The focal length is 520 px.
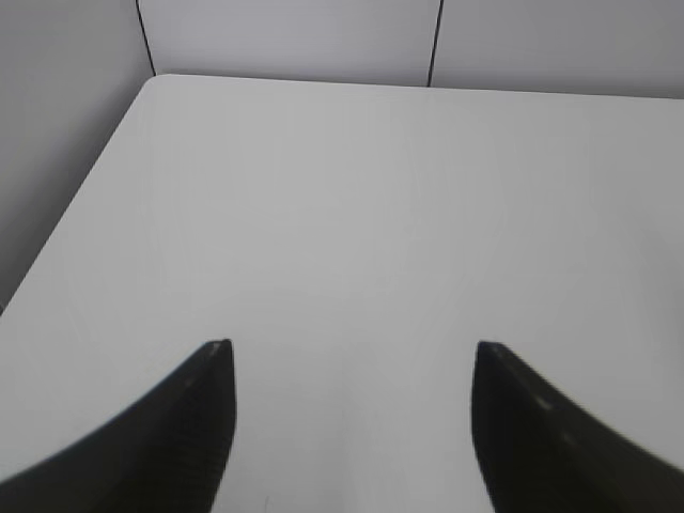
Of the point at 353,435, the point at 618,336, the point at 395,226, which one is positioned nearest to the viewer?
the point at 353,435

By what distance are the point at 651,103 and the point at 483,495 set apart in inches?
22.75

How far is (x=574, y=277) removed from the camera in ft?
1.56

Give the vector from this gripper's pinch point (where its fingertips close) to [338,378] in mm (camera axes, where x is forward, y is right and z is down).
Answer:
(272, -5, 73)

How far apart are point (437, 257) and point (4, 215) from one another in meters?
0.39

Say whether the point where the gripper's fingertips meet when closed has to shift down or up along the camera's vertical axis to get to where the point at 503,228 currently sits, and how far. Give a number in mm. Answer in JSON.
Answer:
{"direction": "up", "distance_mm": 42}

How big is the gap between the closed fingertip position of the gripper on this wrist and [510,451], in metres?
0.04

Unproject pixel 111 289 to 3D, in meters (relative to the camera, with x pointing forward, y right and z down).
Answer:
(0.441, -0.192, 0.042)

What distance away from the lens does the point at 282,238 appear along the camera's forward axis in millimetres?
495

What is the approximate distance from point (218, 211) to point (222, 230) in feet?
0.09

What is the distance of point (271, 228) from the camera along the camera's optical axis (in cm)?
50.4

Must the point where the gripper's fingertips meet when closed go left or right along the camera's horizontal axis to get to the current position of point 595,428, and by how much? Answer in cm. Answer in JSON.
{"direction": "right", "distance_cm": 3.8}

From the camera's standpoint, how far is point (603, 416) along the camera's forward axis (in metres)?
0.38

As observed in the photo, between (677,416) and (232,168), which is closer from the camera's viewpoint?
(677,416)

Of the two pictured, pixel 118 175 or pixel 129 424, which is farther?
pixel 118 175

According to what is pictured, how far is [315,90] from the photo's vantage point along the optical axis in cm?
69.0

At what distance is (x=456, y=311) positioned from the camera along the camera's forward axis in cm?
44.3

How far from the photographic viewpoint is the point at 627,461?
7.3cm

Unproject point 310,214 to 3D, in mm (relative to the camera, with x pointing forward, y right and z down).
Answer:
(521, -31, -25)

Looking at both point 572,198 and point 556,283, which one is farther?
point 572,198

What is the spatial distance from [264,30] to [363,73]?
0.453 ft

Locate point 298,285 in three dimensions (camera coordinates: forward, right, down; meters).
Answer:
(0.455, -0.038, 0.041)

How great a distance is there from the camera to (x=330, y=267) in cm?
47.2

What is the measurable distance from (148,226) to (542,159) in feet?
1.41

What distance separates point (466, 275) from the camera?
47.3 cm

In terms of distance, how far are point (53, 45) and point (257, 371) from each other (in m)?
0.37

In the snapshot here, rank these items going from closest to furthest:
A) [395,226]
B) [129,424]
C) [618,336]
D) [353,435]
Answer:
[129,424] → [353,435] → [618,336] → [395,226]
